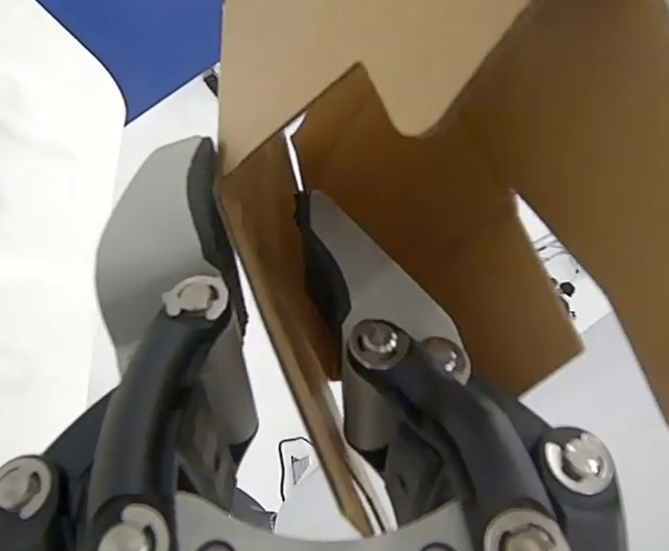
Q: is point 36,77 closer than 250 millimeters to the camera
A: No
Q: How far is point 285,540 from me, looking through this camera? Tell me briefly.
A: I'd estimate 65 millimeters.
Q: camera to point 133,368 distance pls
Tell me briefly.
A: Point 133,368 sits about 81 millimeters away.
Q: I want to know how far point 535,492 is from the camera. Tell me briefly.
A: 71 millimeters or so.
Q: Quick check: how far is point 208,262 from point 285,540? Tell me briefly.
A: I'd say 49 millimeters.
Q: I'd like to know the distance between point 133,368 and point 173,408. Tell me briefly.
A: ~9 millimeters
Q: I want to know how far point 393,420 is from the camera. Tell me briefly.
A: Roughly 86 millimeters.
